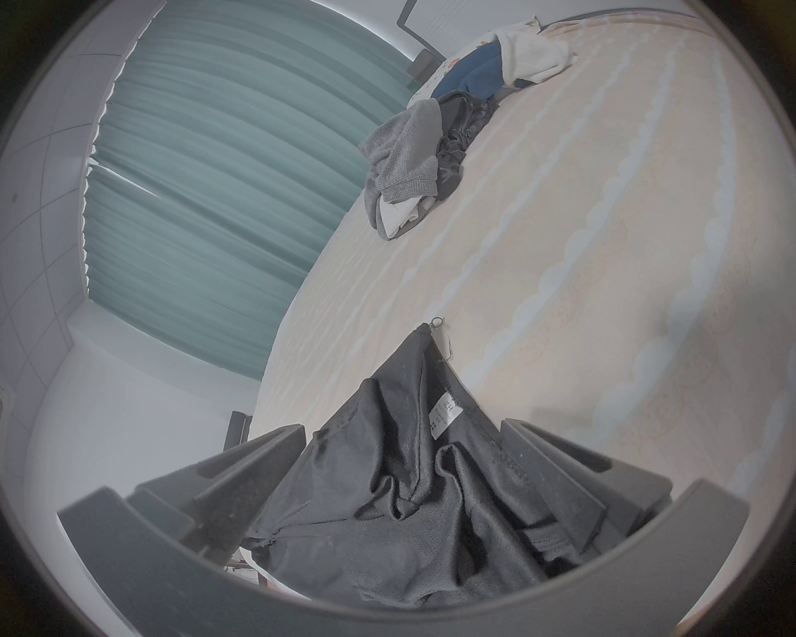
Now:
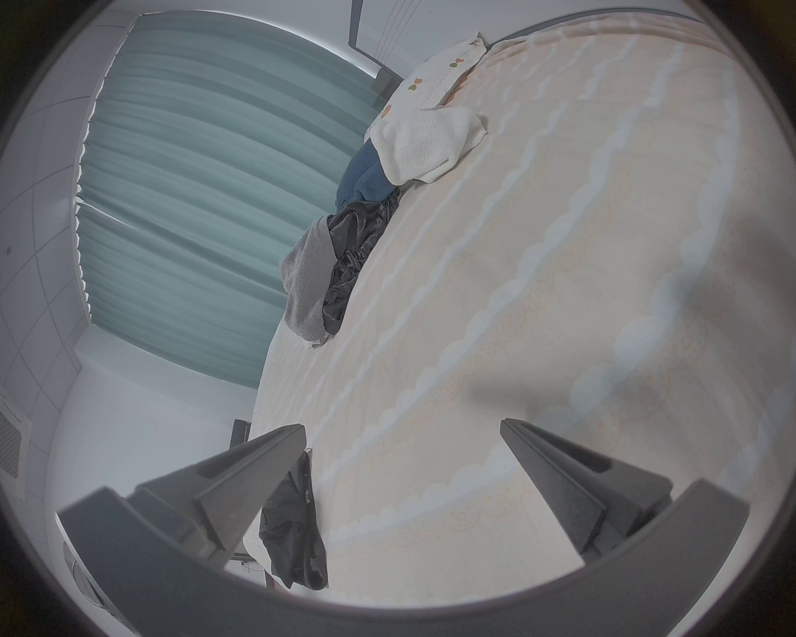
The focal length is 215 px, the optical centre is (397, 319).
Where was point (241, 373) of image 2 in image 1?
[243, 361]
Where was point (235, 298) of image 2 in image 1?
[246, 274]
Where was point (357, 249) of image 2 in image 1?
[464, 130]
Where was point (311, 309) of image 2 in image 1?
[424, 159]
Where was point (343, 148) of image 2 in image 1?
[377, 123]
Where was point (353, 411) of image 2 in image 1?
[558, 194]
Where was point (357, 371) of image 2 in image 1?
[535, 172]
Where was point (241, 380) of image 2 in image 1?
[243, 369]
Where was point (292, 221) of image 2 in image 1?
[319, 192]
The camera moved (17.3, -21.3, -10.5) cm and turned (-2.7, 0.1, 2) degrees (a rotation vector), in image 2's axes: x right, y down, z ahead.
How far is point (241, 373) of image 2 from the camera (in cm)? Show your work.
In image 1: (243, 361)
Lens distortion: too large to triangulate
Estimated depth ≈ 220.6 cm
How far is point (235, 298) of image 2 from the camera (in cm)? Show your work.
In image 1: (246, 274)
Lens distortion: too large to triangulate
Estimated depth ≈ 161.6 cm
